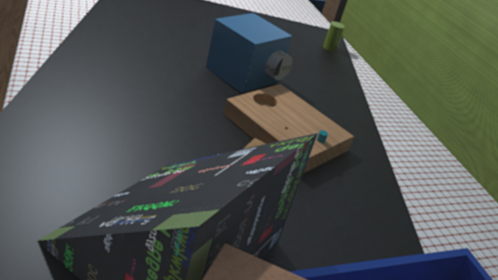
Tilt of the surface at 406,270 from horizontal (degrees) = 90°
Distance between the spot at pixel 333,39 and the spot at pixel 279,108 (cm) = 27.8 centimetres
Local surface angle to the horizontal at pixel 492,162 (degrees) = 90°
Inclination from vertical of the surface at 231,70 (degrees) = 0°
